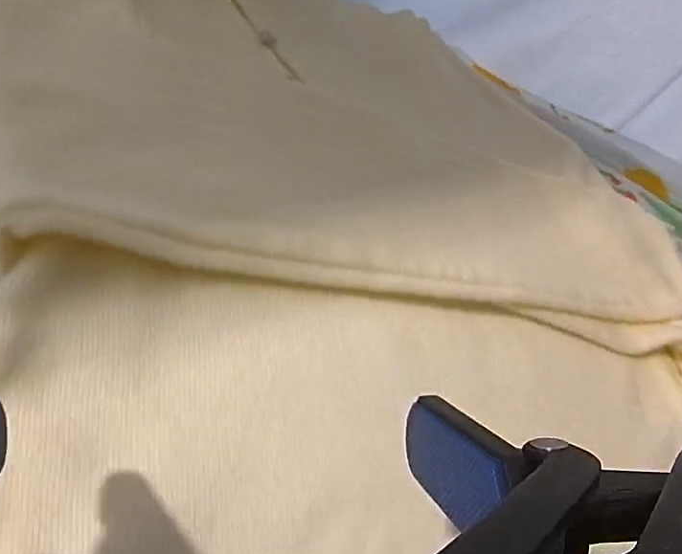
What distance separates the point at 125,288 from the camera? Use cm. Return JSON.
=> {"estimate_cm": 24}
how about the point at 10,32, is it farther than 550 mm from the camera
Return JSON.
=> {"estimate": false}
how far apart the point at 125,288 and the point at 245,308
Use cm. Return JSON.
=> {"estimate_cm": 5}
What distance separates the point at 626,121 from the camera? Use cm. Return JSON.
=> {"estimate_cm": 65}
